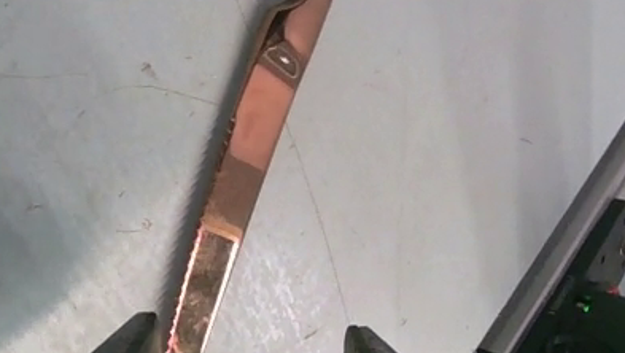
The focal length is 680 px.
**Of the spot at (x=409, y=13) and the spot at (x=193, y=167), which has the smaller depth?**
the spot at (x=193, y=167)

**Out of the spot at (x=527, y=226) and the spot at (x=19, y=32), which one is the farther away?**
the spot at (x=527, y=226)

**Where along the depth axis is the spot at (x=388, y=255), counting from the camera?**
0.261 m

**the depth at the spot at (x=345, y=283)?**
0.241 m

